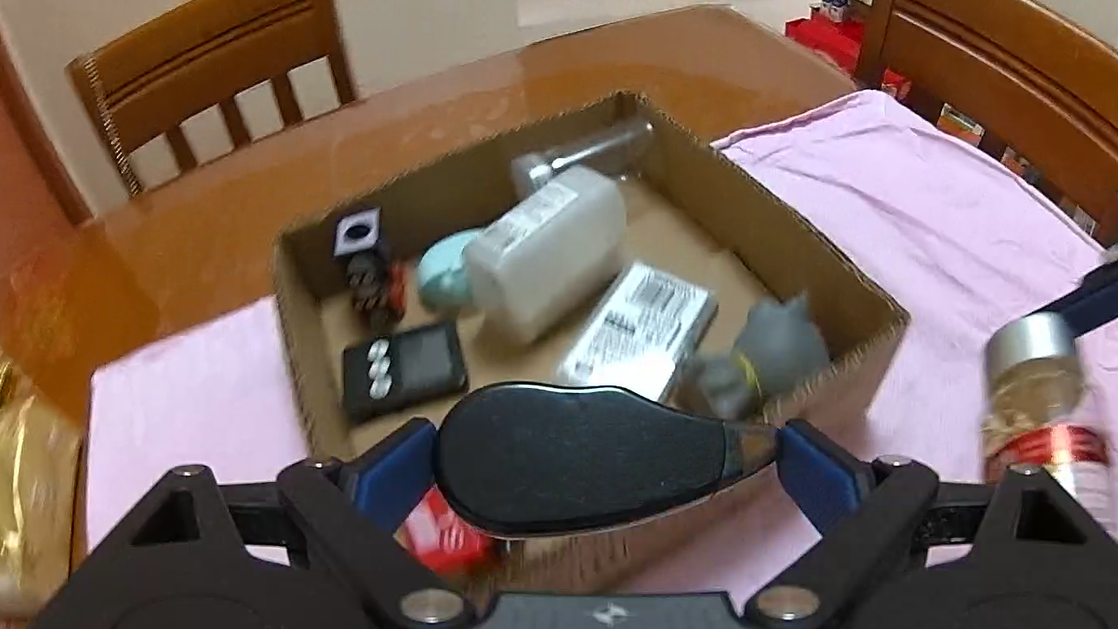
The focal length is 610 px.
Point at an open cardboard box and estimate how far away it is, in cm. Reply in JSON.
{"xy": [819, 258], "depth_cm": 28.4}
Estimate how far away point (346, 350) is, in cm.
31.3
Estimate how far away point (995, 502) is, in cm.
7.4
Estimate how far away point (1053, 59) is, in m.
0.427
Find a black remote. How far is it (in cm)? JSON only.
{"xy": [400, 370], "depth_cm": 29.9}
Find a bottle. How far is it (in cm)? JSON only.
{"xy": [1038, 421], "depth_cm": 14.1}
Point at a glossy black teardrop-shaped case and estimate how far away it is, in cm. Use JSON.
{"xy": [568, 456], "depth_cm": 12.9}
